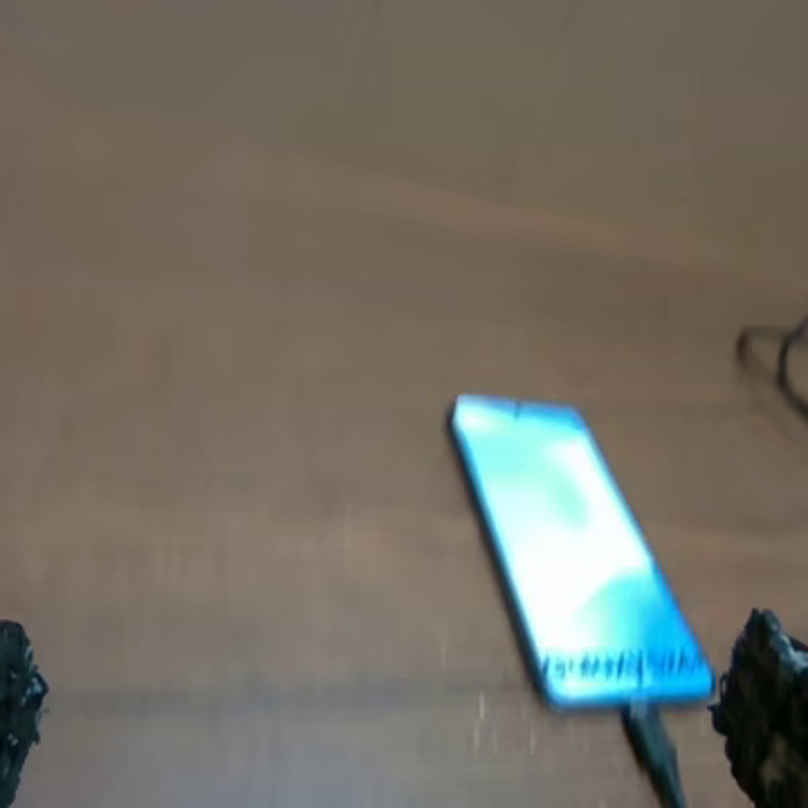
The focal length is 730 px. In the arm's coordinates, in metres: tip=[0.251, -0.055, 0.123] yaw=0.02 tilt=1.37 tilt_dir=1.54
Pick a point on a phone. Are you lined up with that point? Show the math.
Phone: at (609, 643)
Spot straight below the gripper: below the image
Gap right in the image ≈ 0.123 m
Gap up in the image ≈ 0.109 m
Image right, in the arm's axes = (cos(yaw), sin(yaw)) = (cos(0.02), sin(0.02)) = (1.000, 0.020)
Image up, in the arm's axes = (-sin(yaw), cos(yaw)) = (-0.020, 1.000)
Move = gap right × image right + gap up × image up = 0.123 × (1.000, 0.020) + 0.109 × (-0.020, 1.000) = (0.121, 0.111) m
Goal = tip + move = (0.251, -0.055) + (0.121, 0.111) = (0.372, 0.056) m
Length of the move = √(0.121² + 0.111²) = 0.164 m
Lined up (within 0.02 m)? 0.164 ≥ 0.02, so no
